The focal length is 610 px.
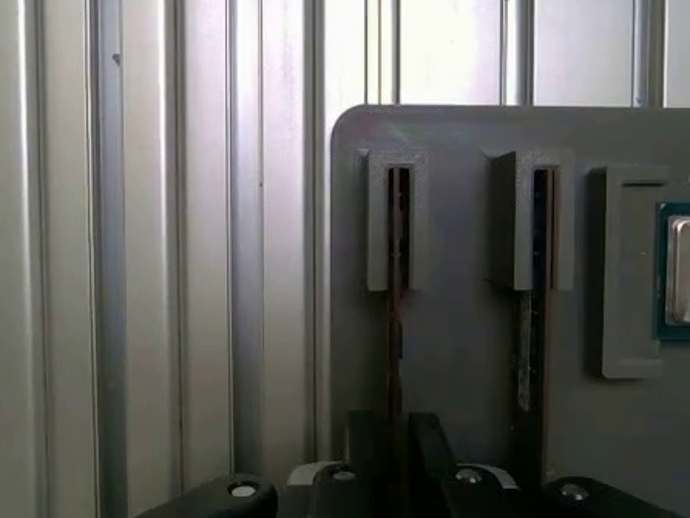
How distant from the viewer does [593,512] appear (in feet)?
0.323

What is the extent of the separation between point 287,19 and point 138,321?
9.7cm

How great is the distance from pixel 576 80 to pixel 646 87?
0.068ft

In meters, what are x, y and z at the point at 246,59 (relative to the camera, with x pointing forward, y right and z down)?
(0.172, -0.028, -0.057)

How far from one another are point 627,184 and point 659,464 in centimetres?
8.3

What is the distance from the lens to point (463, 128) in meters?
0.168

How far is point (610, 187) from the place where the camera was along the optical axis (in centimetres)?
16.0

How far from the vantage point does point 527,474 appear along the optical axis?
0.531ft

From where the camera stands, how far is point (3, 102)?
6.74 inches

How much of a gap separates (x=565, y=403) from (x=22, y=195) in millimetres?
166

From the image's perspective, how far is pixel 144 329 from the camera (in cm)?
17.7

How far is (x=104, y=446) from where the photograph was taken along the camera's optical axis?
179mm

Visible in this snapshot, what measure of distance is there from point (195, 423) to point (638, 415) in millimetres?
129

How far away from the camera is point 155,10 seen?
17.1 cm

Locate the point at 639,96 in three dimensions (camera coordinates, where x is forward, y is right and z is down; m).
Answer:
(0.174, 0.086, -0.047)

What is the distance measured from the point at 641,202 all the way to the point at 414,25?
8.0cm

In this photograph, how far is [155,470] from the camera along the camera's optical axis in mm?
180

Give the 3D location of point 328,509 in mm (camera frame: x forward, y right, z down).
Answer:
(100, -3, 41)
